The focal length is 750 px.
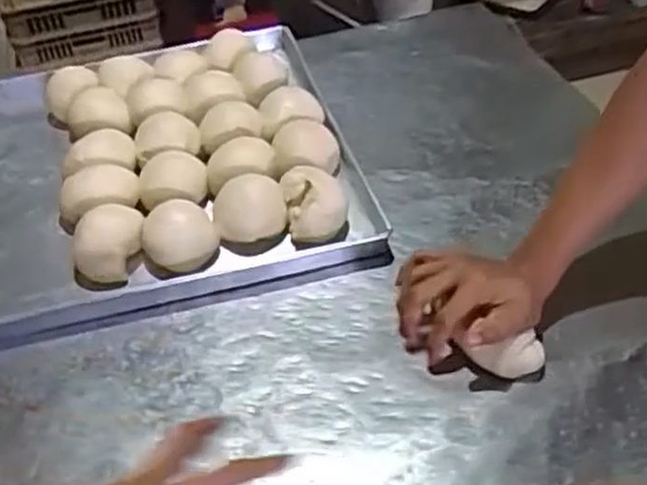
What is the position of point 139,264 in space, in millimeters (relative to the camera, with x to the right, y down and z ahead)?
(-188, 23, 752)

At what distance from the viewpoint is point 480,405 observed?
0.644m

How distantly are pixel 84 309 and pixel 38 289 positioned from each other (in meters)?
0.069

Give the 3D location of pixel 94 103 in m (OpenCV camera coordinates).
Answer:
(-0.281, -0.169, 0.911)

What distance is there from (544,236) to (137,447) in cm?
41.8

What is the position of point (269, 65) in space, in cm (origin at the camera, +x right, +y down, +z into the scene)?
(-7.1, -22.7, 97.6)

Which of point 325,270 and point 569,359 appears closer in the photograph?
point 569,359

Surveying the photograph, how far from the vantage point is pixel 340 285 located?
760mm

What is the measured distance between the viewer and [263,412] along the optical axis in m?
0.639

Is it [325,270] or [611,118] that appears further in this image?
[325,270]

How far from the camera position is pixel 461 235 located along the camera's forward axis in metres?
0.827

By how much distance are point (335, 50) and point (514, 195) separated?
38.0 cm

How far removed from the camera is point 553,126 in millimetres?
901

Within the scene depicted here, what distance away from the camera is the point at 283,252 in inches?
31.09

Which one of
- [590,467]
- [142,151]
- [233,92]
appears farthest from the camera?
[233,92]

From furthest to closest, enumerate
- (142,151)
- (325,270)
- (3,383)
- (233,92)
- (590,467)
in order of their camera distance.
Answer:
(233,92) > (142,151) > (325,270) > (3,383) > (590,467)

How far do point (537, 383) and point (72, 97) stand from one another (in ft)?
2.144

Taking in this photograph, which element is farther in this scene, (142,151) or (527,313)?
(142,151)

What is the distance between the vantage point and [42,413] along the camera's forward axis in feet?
2.082

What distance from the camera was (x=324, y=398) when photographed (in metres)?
0.652

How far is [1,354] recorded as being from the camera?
690mm

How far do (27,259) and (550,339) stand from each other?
1.754 feet
